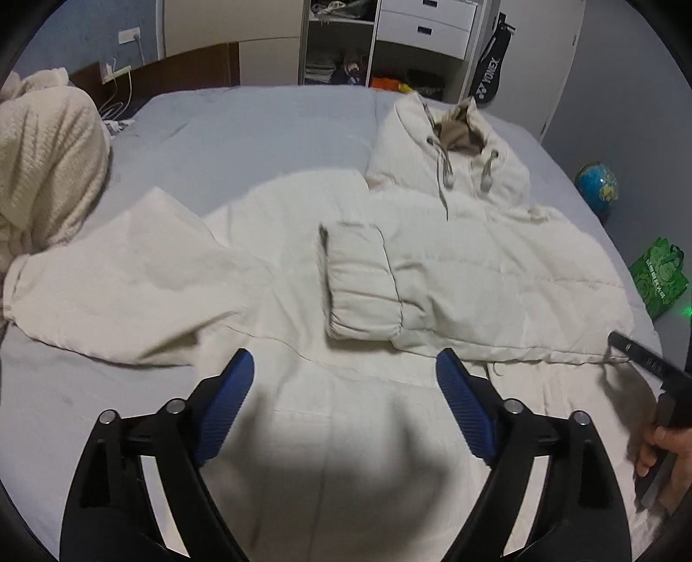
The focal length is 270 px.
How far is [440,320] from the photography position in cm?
19.1

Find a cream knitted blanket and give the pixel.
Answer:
[48, 159]

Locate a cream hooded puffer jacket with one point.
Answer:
[467,269]

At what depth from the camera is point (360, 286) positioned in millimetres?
196

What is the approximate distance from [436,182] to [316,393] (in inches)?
11.46

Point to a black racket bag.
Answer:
[488,74]

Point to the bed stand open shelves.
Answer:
(338, 43)

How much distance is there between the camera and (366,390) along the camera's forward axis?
177mm

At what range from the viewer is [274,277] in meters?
0.214

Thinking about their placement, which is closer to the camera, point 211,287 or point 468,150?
point 211,287

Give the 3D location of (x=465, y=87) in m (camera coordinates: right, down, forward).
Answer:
(0.633, -1.045, 1.030)

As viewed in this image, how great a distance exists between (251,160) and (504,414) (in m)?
0.466

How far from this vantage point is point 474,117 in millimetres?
369

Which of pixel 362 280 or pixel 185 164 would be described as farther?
pixel 185 164

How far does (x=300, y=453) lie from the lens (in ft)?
0.452

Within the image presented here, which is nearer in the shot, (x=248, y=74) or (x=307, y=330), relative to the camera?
(x=307, y=330)

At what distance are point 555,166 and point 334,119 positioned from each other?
2.302 feet

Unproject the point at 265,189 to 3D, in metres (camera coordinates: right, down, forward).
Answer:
(-0.094, -0.110, 0.289)

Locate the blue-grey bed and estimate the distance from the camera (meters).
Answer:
[258,129], 0.479 meters

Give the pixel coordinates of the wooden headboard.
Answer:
[173,74]

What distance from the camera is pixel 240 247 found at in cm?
24.7

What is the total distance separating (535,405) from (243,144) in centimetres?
58.6

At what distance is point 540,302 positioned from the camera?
0.727 ft
